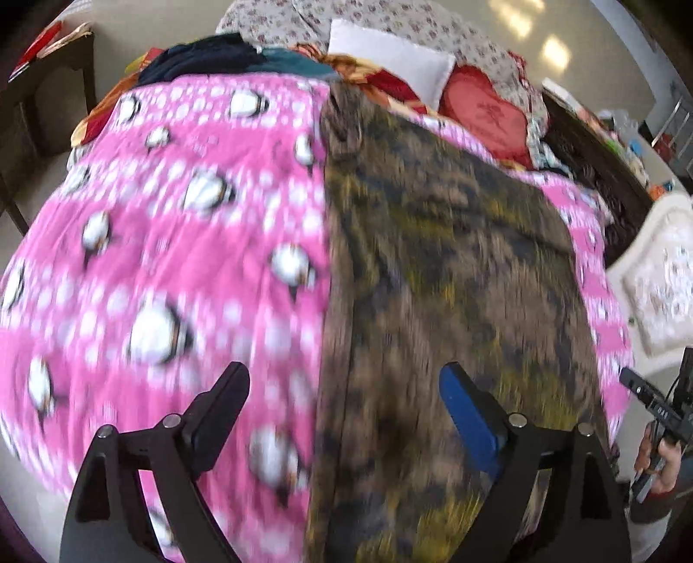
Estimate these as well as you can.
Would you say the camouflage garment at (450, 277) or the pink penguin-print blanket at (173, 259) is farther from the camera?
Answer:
the camouflage garment
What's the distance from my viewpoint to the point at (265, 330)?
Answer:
approx. 16.9cm
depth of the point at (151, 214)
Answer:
approx. 18.5cm
